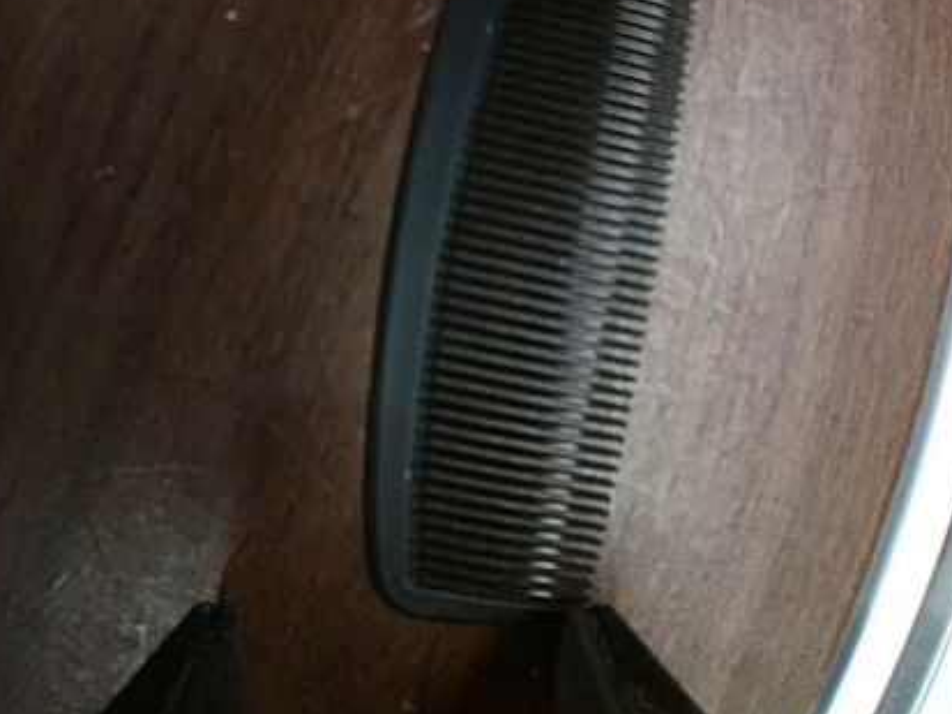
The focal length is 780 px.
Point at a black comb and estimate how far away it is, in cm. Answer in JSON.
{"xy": [531, 215], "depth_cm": 10.1}
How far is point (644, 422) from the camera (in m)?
0.098
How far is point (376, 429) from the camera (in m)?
0.098
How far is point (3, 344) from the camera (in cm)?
10.0
